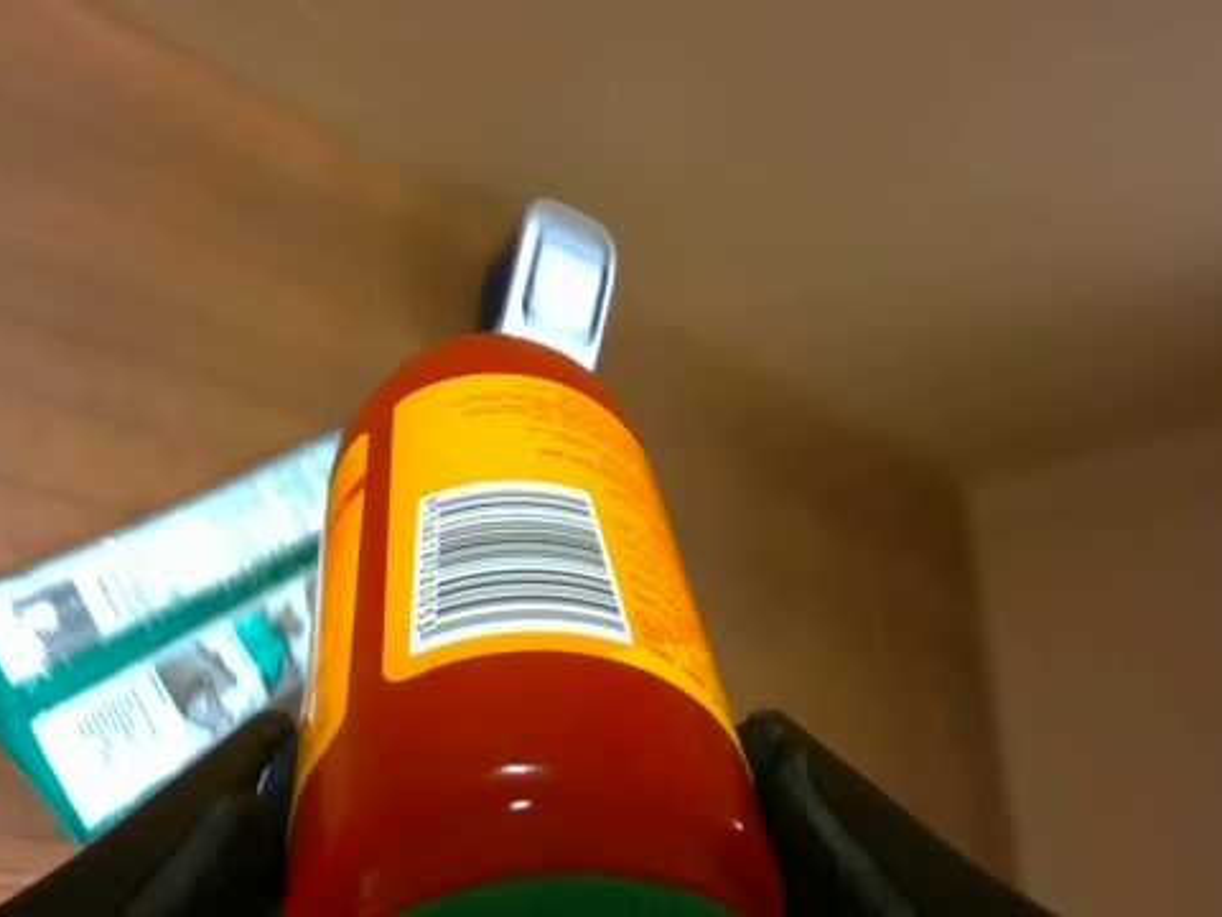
Operator: Seen by the camera, which item is not farther right, the green packet located at (133,645) or the barcode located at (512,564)?
[1] the green packet [2] the barcode
Robot: 1
Operator: For a time-of-flight sensor at the lens, would the green packet located at (133,645) or the barcode return its echo earlier? Pick the green packet located at (133,645) or the barcode.
[1] the green packet [2] the barcode
Robot: 2
Operator: With image x growing to the right, if the target is the green packet located at (133,645) and the gripper is at the barcode, is the error (target x minus gripper x) positive or negative?
[1] positive [2] negative
Robot: 2
Operator: With equal real widths, which would appear wider in the image: the barcode or the green packet located at (133,645)?
[1] the green packet [2] the barcode
Robot: 2
